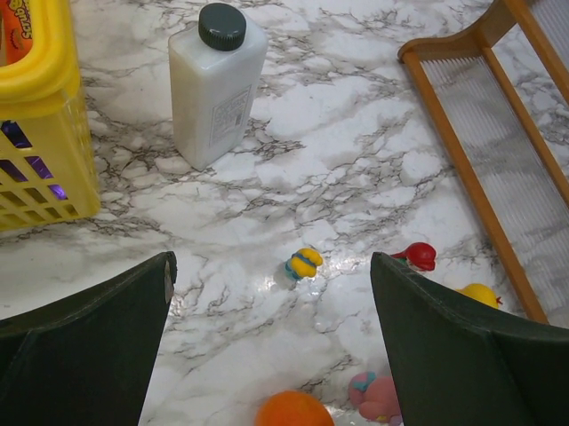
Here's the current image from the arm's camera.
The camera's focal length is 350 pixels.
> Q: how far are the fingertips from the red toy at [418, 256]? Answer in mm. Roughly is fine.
288 millimeters
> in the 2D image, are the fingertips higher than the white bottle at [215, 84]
No
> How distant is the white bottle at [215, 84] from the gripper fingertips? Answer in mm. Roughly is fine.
188 millimeters
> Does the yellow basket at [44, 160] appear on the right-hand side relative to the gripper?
No
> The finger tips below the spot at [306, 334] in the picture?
No
